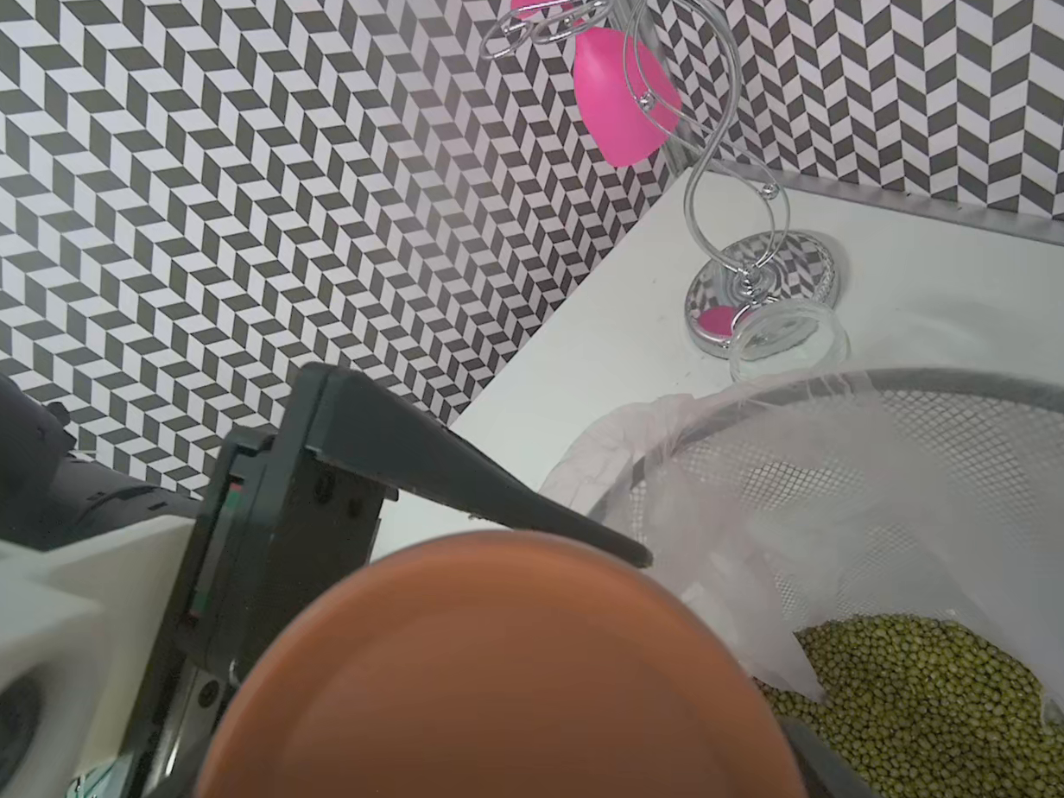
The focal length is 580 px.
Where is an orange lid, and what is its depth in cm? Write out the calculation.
Location: (500, 744)
Opposite edges: (219, 729), (777, 729)
Span in pixels = 777 - 219 = 558 px
True span: about 7.8 cm
Distance from the camera = focal length * true span / span in pixels = 580 * 7.8 / 558 = 8.1 cm
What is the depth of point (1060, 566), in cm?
21.7
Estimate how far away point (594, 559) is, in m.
0.086
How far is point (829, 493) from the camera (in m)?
0.258
